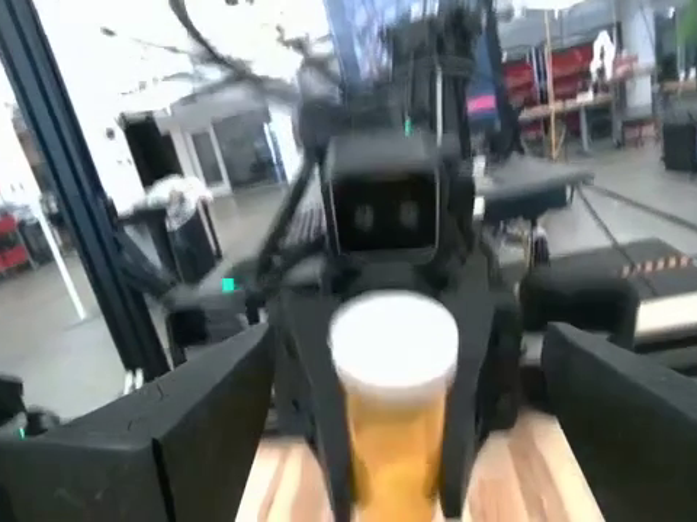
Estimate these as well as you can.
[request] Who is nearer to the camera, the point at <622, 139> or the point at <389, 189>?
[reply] The point at <389, 189>.
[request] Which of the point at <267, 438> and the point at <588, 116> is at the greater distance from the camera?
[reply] The point at <588, 116>.
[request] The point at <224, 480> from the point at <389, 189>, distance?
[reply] ~5.0 in.
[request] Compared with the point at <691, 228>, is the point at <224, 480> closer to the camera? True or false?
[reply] True.
